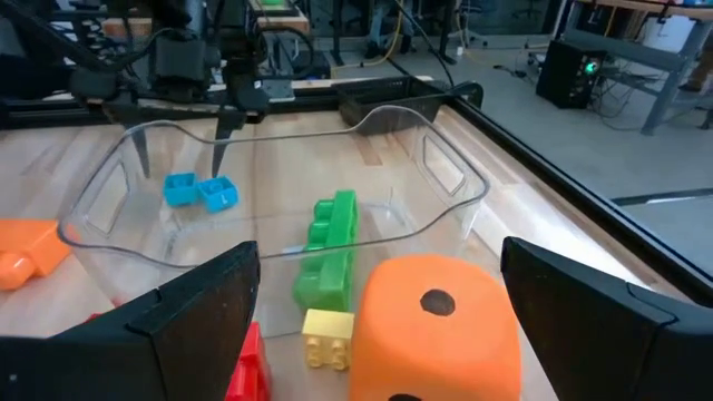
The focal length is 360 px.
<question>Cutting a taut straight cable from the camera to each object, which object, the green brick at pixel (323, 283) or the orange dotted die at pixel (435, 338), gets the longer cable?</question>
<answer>the green brick</answer>
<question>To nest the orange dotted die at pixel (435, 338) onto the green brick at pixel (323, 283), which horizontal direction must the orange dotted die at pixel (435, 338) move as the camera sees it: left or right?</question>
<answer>left</answer>
